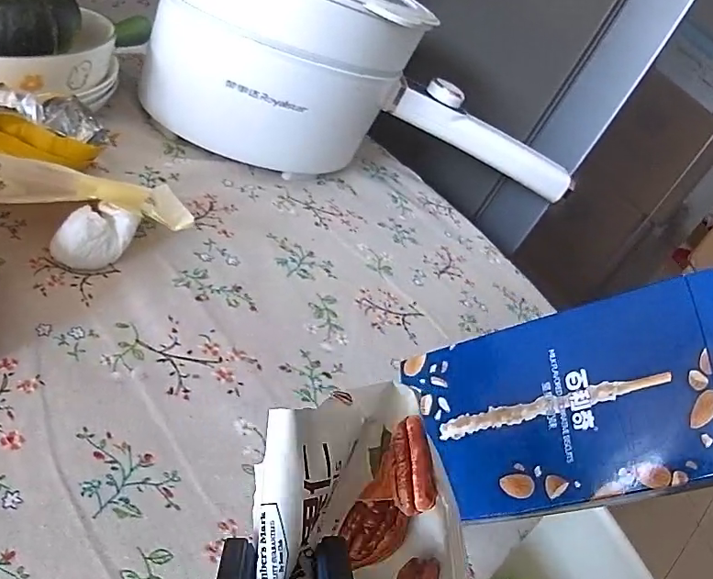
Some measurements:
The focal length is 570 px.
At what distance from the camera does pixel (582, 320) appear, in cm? 24.1 cm
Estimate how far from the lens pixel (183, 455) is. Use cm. 26.8 cm
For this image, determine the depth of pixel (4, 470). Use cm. 21.5 cm
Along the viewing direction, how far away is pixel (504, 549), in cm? 31.3 cm
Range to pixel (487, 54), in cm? 71.5 cm
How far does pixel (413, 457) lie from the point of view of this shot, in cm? 12.9 cm
